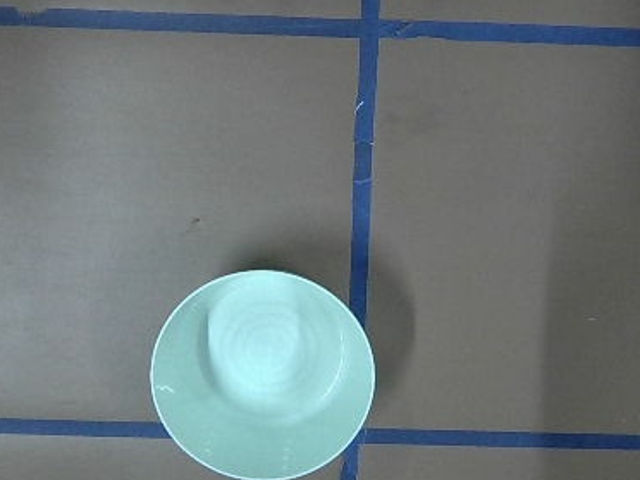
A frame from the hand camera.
<question>Distance of the mint-green bowl @ [260, 374] relative to point [308, 277]?
A) 6.4 cm
B) 9.2 cm</question>
<answer>A) 6.4 cm</answer>
<question>Give the depth of the mint-green bowl @ [260, 374] relative to the camera.
A) 31.4 cm
B) 21.1 cm
C) 46.9 cm</question>
<answer>C) 46.9 cm</answer>
<question>So how far is point [453, 33] from point [179, 42]?
A) 23.9 cm
B) 38.7 cm
C) 14.7 cm</question>
<answer>C) 14.7 cm</answer>
